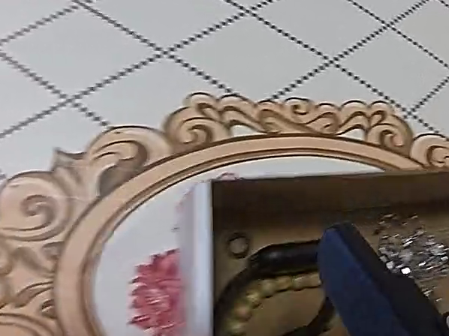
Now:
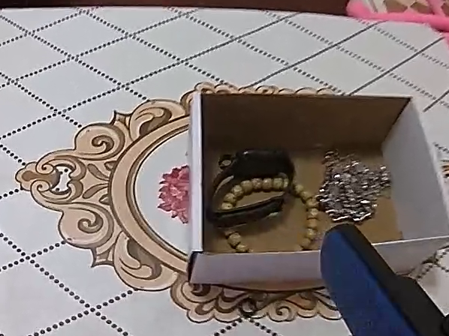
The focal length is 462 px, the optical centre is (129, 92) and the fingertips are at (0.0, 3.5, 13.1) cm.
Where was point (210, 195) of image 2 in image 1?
[219, 319]
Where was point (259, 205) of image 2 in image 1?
[289, 328]
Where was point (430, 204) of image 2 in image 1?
out of view
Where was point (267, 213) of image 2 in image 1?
out of view
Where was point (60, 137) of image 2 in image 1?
out of view
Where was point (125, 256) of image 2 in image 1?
out of view
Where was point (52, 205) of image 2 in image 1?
out of view
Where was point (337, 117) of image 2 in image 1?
[404, 183]
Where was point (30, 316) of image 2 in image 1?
out of view
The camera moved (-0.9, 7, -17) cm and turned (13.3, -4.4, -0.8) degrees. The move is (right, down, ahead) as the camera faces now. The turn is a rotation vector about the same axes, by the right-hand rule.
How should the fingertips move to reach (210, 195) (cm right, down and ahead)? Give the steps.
In image 1: (219, 319)
Lens distortion: large, but it mostly cancels out here
Without the rotation = (219, 319) rotated by (-13.3, 4.4, 0.8) degrees = (270, 481)
Shift in y = 481 - 195 = 286 px
Pixels from centre = 481 - 92 = 389 px
Depth = (focal length × move down - pixels from centre × move ahead) / shift = (462 × 7 - 389 × (-17)) / 286 = (3234 - (-6613)) / 286 = 9847 / 286 = 34.4 cm
Right of the camera ≈ 6.2 cm
Down from the camera ≈ 7.9 cm
Offset = (right, down, depth) - fingertips = (6.2, 7.9, 34.4) - (0.0, 3.5, 13.1) = (6.2, 4.4, 21.3) cm
Between the fingers? no
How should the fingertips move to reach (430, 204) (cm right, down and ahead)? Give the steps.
In image 1: out of view, so can't triangulate
Estimated depth ≈ 27.2 cm
Right of the camera ≈ 21.5 cm
Down from the camera ≈ 8.0 cm
Offset = (right, down, depth) - fingertips = (21.5, 8.0, 27.2) - (0.0, 3.5, 13.1) = (21.5, 4.5, 14.1) cm
Between the fingers? no
